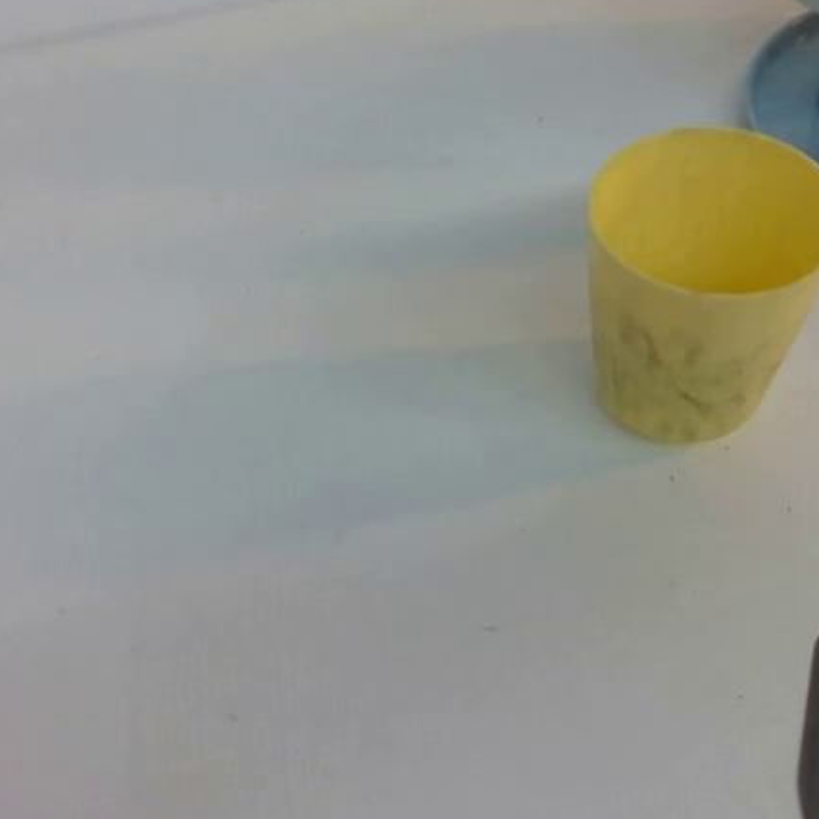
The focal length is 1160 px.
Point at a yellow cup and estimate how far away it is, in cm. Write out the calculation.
Pixel: (716, 222)
Opposite edges: (719, 129), (719, 435)
Span in the image = 435 − 129 = 306 px
True span ≈ 10.3 cm
Distance from the camera = focal length × true span / span in the image = 1160 × 10.3 / 306 = 39.0 cm
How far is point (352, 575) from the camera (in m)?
0.379
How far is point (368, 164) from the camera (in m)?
0.512
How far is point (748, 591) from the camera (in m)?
0.373
